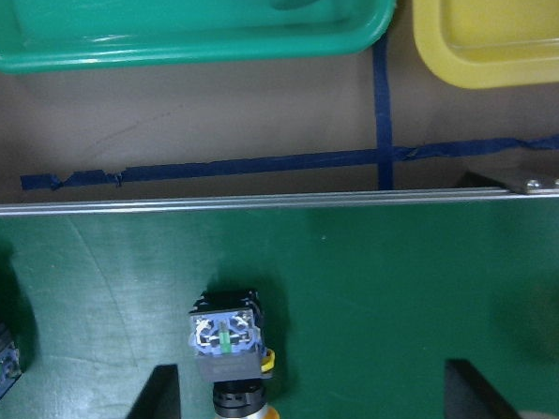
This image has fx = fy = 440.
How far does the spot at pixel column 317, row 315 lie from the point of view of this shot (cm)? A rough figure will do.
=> around 24 cm
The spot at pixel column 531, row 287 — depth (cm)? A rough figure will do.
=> around 23 cm
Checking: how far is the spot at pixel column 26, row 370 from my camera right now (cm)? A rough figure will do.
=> around 25 cm
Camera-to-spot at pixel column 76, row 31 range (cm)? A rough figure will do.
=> around 27 cm
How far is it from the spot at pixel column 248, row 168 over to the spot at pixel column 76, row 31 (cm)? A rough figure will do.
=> around 14 cm
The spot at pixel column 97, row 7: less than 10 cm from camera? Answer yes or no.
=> no
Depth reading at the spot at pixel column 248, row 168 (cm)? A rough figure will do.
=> around 29 cm
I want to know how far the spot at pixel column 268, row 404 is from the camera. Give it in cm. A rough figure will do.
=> around 25 cm
